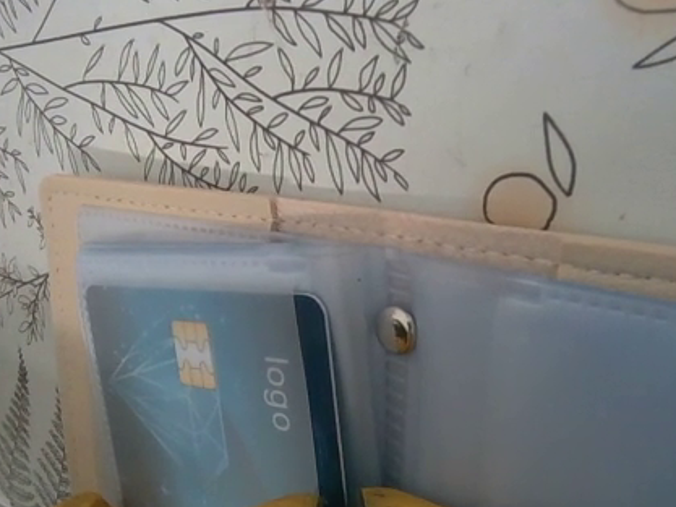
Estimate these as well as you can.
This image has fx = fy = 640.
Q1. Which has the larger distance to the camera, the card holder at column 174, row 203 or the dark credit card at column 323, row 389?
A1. The card holder.

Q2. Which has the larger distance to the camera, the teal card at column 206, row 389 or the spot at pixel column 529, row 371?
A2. The teal card at column 206, row 389.

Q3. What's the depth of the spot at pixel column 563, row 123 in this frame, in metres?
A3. Around 0.073 m.

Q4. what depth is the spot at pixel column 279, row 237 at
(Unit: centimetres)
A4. Around 9.7 cm.

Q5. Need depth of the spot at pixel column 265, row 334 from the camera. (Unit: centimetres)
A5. Around 9.2 cm.

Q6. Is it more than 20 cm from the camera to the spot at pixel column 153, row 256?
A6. No.

